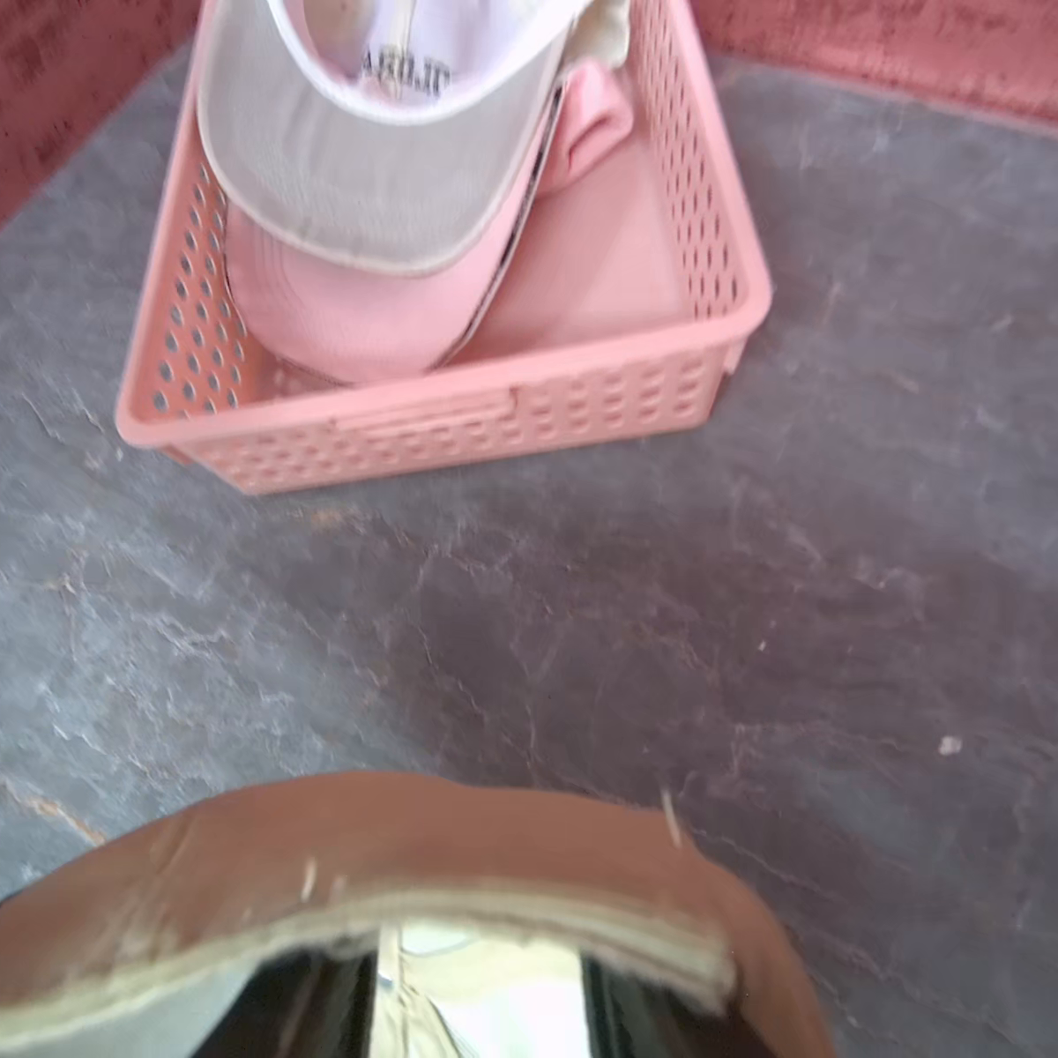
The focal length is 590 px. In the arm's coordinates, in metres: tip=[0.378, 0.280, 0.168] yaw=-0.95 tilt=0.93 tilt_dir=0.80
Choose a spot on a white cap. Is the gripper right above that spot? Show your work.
White cap: pixel (368, 156)
Going straight down, the gripper lands at: (473, 856)
Gap right in the picture: about -0.079 m
Gap up in the picture: about 0.301 m
Picture right, in the arm's axes = (cos(yaw), sin(yaw)) = (cos(-0.95), sin(-0.95)) = (0.582, -0.813)
Picture up, in the arm's axes = (-sin(yaw), cos(yaw)) = (0.813, 0.582)
Move = gap right * picture right + gap up * picture up = -0.079 * (0.582, -0.813) + 0.301 * (0.813, 0.582) = (0.199, 0.239) m
Goal = tip + move = (0.378, 0.280) + (0.199, 0.239) = (0.577, 0.519) m
Length of the move = sqrt(0.199^2 + 0.239^2) = 0.311 m
Lined up (within 0.02 m)? 0.311 >= 0.02, so no
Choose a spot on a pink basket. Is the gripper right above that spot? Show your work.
Pink basket: pixel (460, 429)
Going straight down, the gripper lands at: (473, 856)
Gap right in the picture: about -0.031 m
Gap up in the picture: about 0.149 m
Picture right, in the arm's axes = (cos(yaw), sin(yaw)) = (cos(-0.95), sin(-0.95)) = (0.582, -0.813)
Picture up, in the arm's axes = (-sin(yaw), cos(yaw)) = (0.813, 0.582)
Move = gap right * picture right + gap up * picture up = -0.031 * (0.582, -0.813) + 0.149 * (0.813, 0.582) = (0.103, 0.112) m
Goal = tip + move = (0.378, 0.280) + (0.103, 0.112) = (0.481, 0.392) m
Length of the move = sqrt(0.103^2 + 0.112^2) = 0.152 m
Lined up (within 0.02 m)? 0.152 >= 0.02, so no
